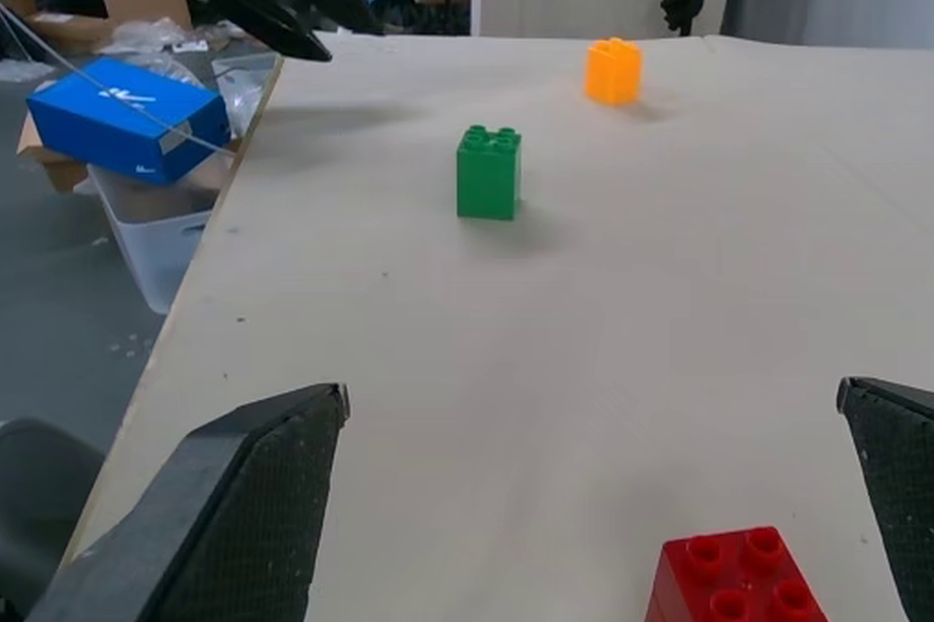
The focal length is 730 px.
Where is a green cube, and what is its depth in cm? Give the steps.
Position in the image: (487, 155)
Opposite edges: (489, 133), (489, 217)
Apparent span = 217 - 133 = 84 px
Actual span: about 4.4 cm
Depth = focal length * actual span / apparent span = 730 * 4.4 / 84 = 38.2 cm
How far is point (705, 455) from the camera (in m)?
0.255
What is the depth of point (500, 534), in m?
0.224
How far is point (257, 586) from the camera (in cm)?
7.2
